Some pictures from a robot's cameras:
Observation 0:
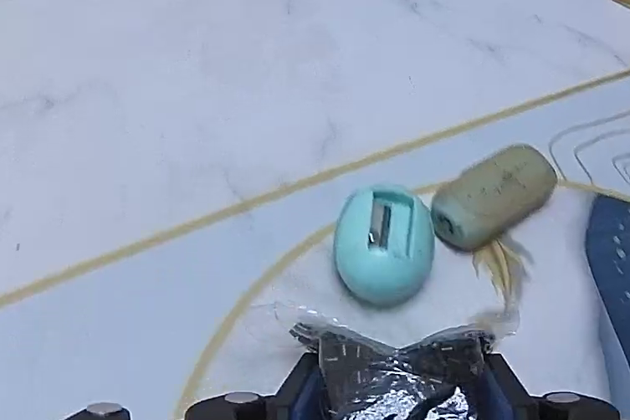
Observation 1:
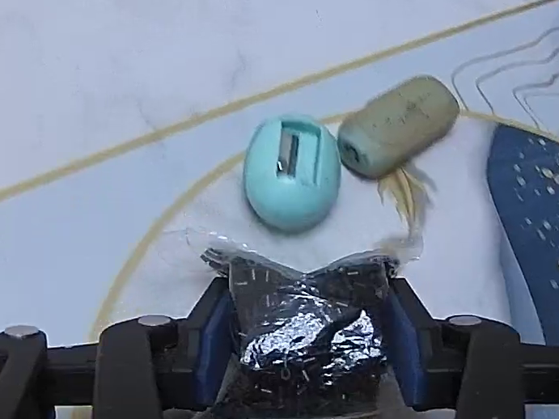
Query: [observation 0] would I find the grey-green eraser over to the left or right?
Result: right
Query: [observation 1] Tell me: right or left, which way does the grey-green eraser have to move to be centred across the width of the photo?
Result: left
